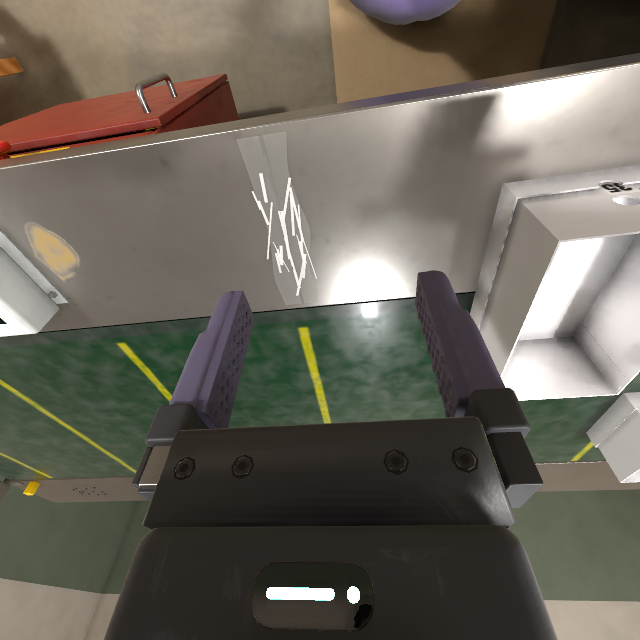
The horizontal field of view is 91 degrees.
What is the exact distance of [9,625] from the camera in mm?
2122

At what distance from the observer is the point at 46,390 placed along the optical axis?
2.248ft

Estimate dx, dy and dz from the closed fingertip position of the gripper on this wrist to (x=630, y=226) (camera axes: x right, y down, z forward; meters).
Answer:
(0.266, -0.072, 0.143)

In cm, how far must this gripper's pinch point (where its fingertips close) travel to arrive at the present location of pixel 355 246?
30.1

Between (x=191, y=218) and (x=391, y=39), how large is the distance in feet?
2.73

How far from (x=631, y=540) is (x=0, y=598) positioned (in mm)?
4705

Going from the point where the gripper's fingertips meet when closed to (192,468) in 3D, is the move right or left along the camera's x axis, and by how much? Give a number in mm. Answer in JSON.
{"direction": "left", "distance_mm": 31}

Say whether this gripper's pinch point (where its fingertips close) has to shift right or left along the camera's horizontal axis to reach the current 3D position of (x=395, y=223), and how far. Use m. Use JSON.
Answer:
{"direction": "right", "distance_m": 0.090}

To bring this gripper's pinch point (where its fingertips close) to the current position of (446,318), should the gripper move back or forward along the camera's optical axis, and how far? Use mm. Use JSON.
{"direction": "back", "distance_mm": 30}

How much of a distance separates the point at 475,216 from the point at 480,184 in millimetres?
39

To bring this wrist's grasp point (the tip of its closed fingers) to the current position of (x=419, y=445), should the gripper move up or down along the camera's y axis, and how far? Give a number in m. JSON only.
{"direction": "down", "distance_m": 0.035}

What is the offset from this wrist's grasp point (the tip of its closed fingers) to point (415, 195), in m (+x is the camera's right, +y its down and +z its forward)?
(0.107, -0.135, 0.236)

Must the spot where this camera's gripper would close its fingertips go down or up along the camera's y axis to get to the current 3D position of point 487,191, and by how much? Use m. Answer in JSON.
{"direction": "up", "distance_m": 0.138}

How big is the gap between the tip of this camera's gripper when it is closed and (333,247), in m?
0.30

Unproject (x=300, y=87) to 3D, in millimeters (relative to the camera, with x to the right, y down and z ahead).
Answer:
(-57, -677, 914)

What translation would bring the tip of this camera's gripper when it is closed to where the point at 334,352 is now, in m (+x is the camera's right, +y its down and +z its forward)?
(0.022, 0.069, 0.443)

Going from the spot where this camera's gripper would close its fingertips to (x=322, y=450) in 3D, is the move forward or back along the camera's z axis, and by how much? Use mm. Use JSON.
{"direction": "back", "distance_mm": 64}

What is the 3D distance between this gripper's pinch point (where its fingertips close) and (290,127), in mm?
268

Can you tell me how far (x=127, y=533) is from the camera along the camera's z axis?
3.16 metres

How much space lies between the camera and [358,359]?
586 mm
